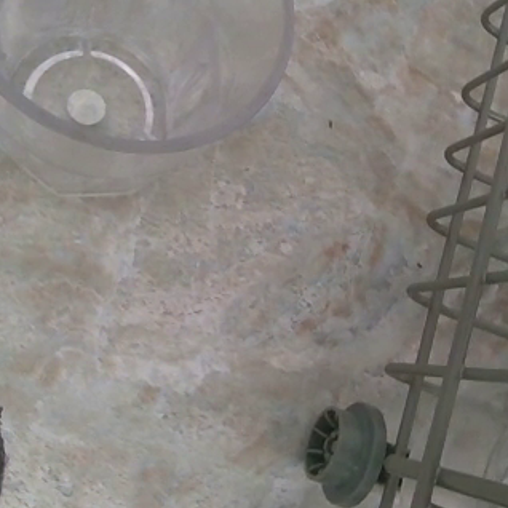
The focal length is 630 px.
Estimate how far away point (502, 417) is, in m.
0.270
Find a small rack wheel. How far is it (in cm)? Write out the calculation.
Pixel: (345, 454)
Endpoints: (333, 501), (358, 404)
Apparent size = √((358 - 333)² + (501 - 404)²) = 100 px
True size ≈ 3.4 cm
Distance from the camera = focal length × true size / apparent size = 630 × 3.4 / 100 = 21.4 cm
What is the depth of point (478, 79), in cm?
31.0
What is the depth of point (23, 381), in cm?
20.1
